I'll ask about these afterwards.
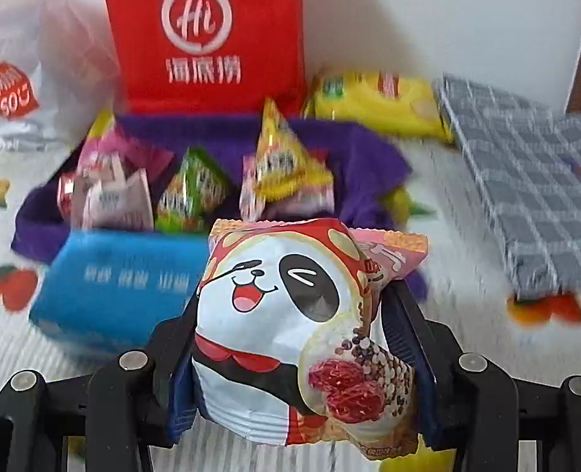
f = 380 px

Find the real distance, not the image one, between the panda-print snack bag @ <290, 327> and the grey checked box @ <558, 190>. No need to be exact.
0.39 m

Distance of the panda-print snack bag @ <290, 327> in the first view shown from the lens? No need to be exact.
0.07 m

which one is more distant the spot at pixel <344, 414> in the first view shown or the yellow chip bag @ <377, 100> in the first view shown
the yellow chip bag @ <377, 100> in the first view shown

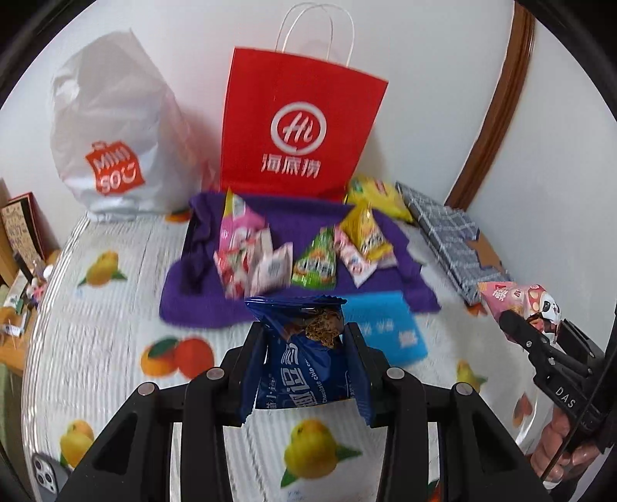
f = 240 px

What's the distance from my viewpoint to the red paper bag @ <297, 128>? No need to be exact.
0.31 m

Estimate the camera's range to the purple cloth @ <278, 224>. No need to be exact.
0.38 m

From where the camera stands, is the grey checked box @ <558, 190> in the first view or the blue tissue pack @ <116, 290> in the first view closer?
the blue tissue pack

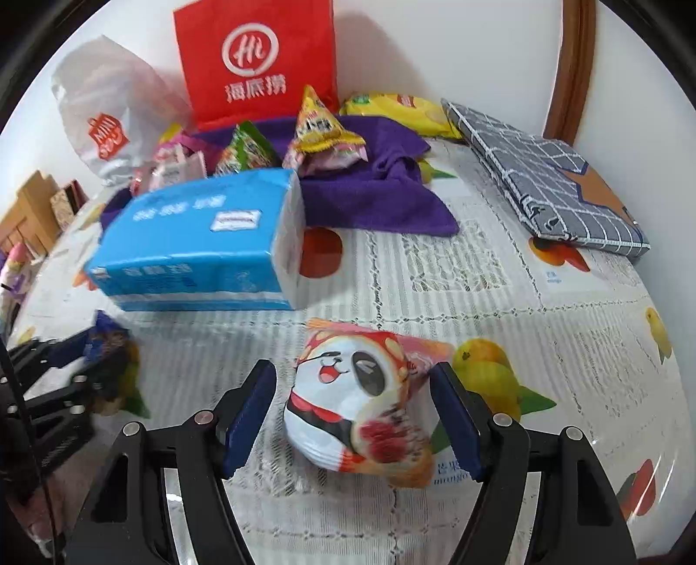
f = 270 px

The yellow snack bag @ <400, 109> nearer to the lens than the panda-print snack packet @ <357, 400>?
no

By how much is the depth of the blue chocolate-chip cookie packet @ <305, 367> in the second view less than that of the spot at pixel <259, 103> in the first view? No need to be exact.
0.32 m

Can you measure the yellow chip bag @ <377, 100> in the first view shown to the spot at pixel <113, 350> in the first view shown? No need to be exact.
0.39 m

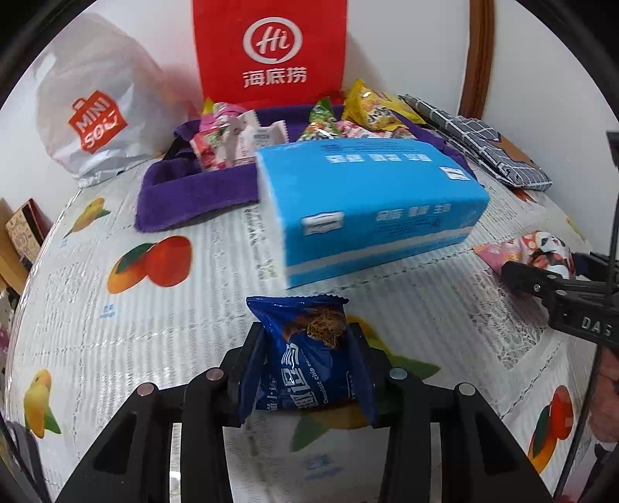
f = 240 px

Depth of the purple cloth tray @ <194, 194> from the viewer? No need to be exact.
0.17 m

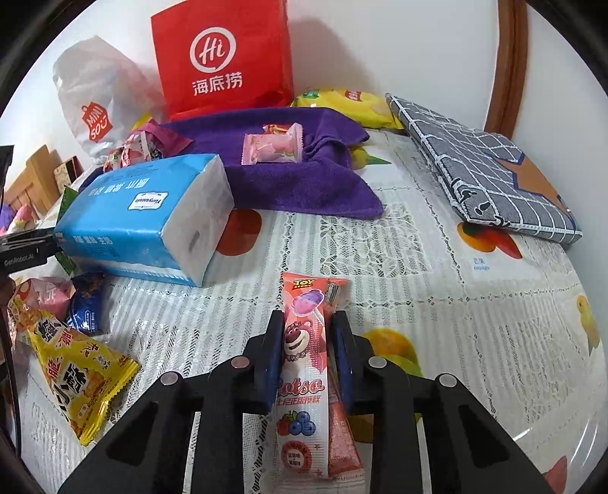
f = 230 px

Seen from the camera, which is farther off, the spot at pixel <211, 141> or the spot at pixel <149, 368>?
the spot at pixel <211, 141>

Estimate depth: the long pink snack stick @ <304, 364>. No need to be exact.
0.09 m

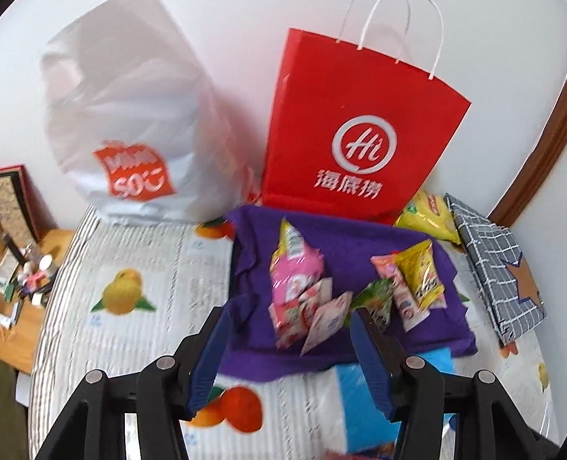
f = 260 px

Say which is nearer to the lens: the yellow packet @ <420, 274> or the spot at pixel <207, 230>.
the yellow packet @ <420, 274>

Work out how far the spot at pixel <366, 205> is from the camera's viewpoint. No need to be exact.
0.37 m

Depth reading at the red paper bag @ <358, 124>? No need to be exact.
0.28 m

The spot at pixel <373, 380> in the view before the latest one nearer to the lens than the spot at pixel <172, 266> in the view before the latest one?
yes

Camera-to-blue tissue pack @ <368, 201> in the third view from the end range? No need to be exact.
0.11 m

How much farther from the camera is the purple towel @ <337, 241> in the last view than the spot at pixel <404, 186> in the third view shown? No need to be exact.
0.19 m

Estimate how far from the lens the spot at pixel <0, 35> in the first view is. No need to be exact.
0.31 m

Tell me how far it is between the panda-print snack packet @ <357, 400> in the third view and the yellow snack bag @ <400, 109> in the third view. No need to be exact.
0.40 m

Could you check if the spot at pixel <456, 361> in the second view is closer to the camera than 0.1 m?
no

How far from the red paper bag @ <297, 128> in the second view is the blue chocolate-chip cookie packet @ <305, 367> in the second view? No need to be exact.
0.33 m

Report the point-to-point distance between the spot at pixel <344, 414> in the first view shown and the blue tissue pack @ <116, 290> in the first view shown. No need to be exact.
0.20 m

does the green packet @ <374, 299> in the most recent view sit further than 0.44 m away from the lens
no

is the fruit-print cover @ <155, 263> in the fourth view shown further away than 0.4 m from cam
no

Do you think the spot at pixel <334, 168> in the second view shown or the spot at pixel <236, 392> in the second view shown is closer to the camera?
the spot at pixel <236, 392> in the second view shown

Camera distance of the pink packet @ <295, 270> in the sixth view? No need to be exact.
0.26 m

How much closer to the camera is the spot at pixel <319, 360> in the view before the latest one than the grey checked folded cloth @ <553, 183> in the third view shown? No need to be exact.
0.15 m

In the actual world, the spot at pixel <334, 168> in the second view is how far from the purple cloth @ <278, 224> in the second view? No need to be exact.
0.13 m

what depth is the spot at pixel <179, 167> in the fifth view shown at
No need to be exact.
0.13 m

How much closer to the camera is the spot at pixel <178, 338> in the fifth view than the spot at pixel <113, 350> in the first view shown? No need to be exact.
0.10 m

